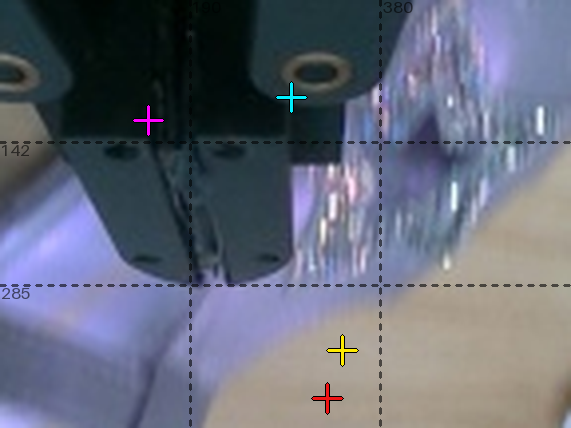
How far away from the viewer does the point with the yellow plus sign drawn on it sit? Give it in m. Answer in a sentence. The point with the yellow plus sign drawn on it sits 0.226 m from the camera.
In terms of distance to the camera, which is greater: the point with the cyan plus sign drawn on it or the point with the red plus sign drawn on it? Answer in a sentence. Of the point with the cyan plus sign drawn on it and the point with the red plus sign drawn on it, the one with the larger depth is the point with the red plus sign drawn on it.
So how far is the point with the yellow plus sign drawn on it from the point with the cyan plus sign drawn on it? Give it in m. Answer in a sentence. Taking depth into account, the point with the yellow plus sign drawn on it and the point with the cyan plus sign drawn on it are 0.158 m apart.
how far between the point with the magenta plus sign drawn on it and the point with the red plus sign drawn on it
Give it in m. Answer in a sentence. The point with the red plus sign drawn on it lies at a distance from the point with the magenta plus sign drawn on it of about 0.173 m.
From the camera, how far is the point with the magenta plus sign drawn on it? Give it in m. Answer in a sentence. In camera coordinates, the point with the magenta plus sign drawn on it has a depth of 0.077 m.
